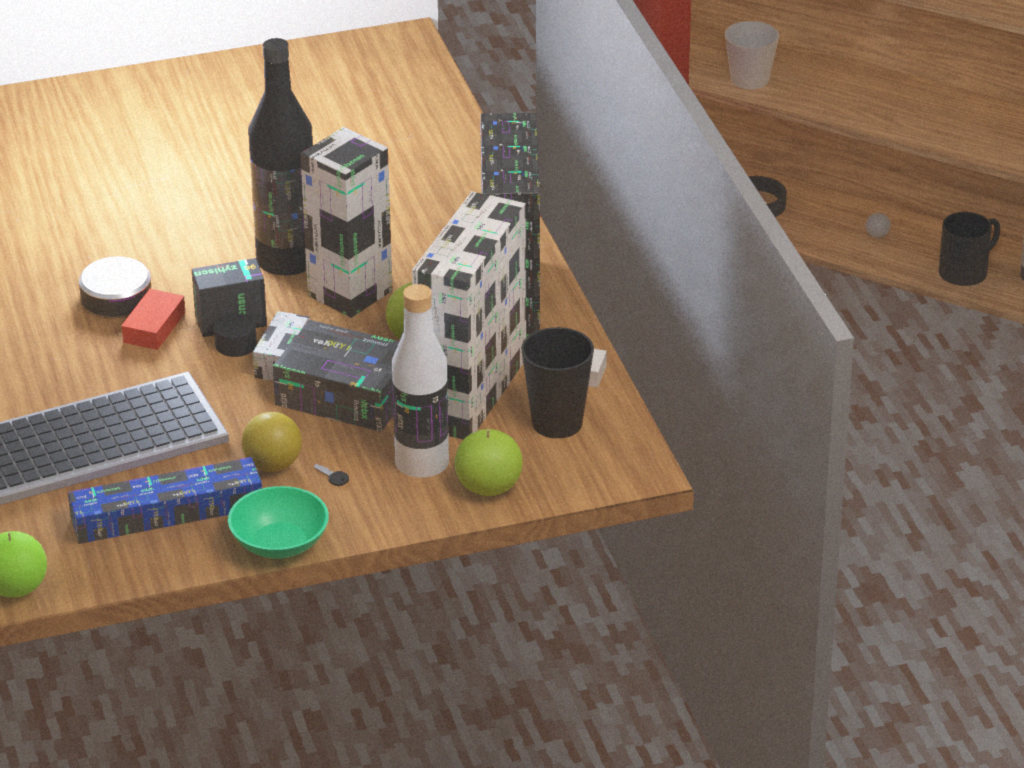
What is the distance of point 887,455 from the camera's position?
4.892 meters

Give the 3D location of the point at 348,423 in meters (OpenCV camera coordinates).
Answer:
(-0.186, 0.045, 3.784)

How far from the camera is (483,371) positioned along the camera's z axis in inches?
147.48

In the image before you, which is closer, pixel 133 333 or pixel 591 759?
pixel 133 333

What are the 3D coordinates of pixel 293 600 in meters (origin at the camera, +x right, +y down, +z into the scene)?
(-0.304, 0.301, 4.638)

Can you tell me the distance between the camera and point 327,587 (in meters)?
4.660

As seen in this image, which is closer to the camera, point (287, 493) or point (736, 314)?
point (287, 493)

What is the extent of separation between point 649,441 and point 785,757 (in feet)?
1.748

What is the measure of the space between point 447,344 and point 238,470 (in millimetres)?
269

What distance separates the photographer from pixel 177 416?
3770 mm

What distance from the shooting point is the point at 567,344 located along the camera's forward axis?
3759 mm

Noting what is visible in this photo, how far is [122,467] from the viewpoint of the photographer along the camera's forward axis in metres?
3.712

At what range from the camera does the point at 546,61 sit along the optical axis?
457.0 cm

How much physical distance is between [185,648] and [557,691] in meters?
0.516

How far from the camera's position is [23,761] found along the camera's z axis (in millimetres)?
4381

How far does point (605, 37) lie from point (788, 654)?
84.4 cm
